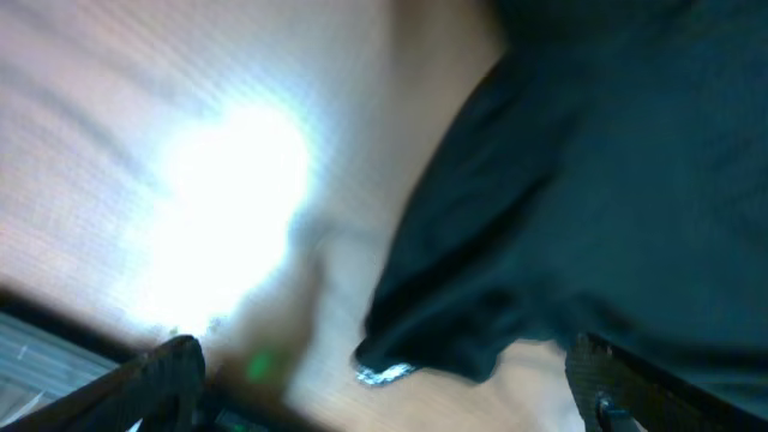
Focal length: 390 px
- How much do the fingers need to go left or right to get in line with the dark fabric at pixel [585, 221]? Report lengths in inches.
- Approximately 5.5 inches to the right.
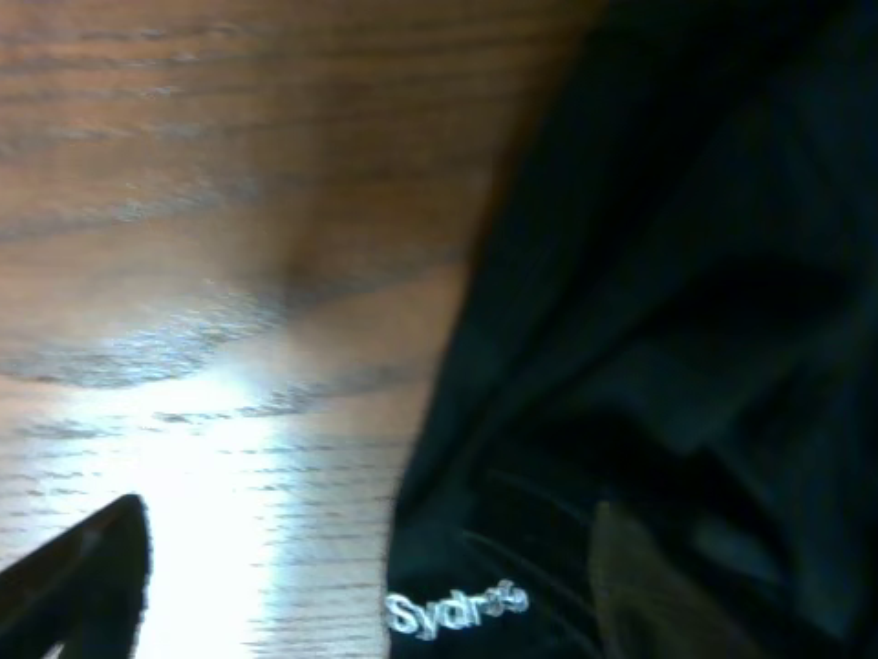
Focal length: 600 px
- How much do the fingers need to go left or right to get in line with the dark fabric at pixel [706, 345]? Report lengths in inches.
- Approximately 2.9 inches to the right.
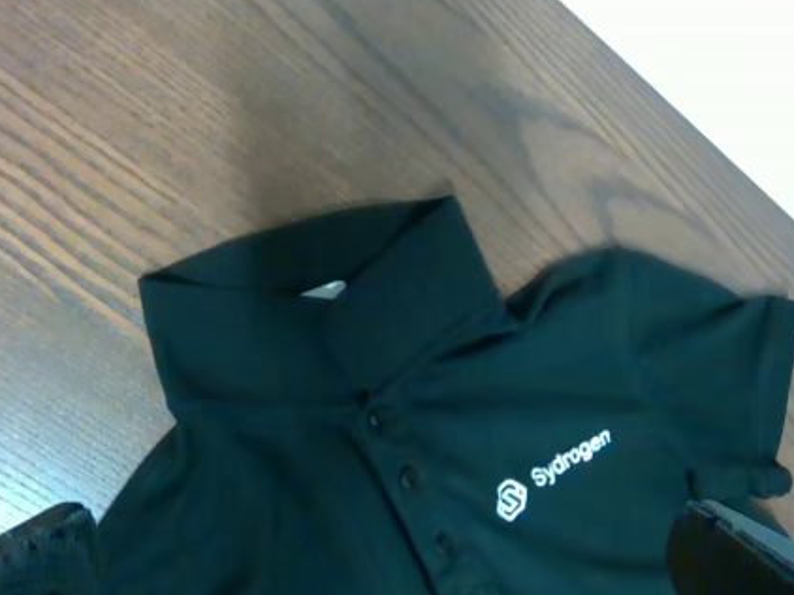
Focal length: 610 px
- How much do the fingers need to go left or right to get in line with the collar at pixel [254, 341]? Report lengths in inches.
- Approximately 2.8 inches to the left.
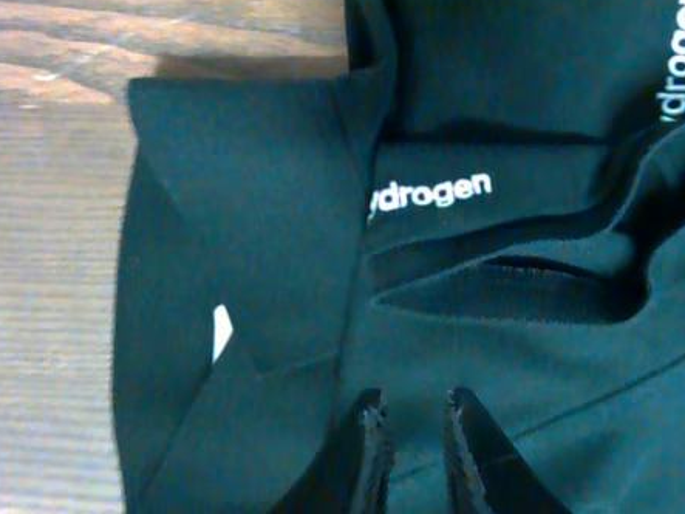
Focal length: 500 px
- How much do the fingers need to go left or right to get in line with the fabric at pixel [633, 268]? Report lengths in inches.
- Approximately 3.1 inches to the right.
